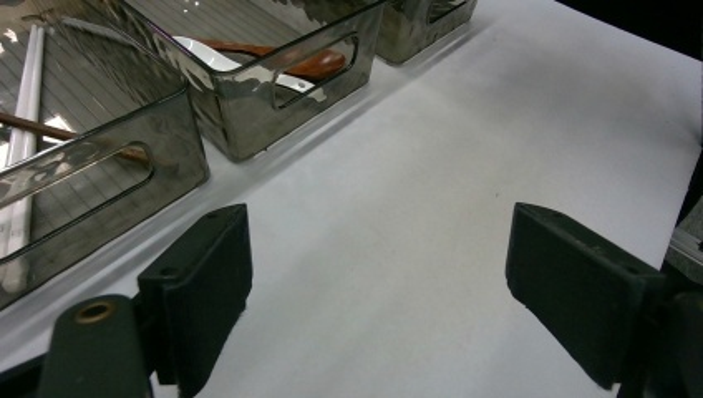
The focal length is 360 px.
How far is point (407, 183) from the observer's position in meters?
0.265

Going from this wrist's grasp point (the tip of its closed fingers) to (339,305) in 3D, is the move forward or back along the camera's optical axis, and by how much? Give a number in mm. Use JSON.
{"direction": "forward", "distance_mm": 94}

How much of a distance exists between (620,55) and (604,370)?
1.574ft

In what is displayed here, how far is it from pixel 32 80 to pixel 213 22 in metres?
0.155

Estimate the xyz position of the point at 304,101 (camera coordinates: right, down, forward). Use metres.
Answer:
(-0.034, -0.072, 0.264)

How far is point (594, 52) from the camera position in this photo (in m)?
0.411

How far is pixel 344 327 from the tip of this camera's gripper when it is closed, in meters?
0.109

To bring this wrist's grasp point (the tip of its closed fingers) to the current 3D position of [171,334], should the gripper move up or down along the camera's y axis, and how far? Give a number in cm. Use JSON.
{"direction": "down", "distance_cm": 1.7}

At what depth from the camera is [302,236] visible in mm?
230

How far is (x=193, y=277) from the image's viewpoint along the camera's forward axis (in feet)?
0.224

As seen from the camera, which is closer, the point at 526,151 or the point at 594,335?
the point at 594,335

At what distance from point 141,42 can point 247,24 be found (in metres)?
0.141

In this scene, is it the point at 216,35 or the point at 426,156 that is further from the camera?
the point at 216,35

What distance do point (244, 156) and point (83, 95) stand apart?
0.456ft

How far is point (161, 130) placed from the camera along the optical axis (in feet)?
0.610

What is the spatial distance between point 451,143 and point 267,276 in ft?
0.592

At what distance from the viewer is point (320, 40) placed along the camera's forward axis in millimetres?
232

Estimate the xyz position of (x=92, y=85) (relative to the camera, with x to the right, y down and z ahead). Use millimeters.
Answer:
(-202, -89, 278)

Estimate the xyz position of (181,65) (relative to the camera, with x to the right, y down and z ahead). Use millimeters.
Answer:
(-102, -81, 216)

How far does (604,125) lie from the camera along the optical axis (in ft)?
1.102

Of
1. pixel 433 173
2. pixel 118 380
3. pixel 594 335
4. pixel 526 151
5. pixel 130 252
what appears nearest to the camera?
pixel 118 380

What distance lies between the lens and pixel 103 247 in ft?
0.683

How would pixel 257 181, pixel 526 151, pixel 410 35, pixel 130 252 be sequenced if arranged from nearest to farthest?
pixel 130 252 < pixel 257 181 < pixel 526 151 < pixel 410 35

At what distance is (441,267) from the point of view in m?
0.229

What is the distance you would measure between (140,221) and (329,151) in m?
0.134

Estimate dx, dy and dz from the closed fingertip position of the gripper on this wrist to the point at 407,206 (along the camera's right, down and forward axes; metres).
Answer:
(0.030, -0.003, 0.140)
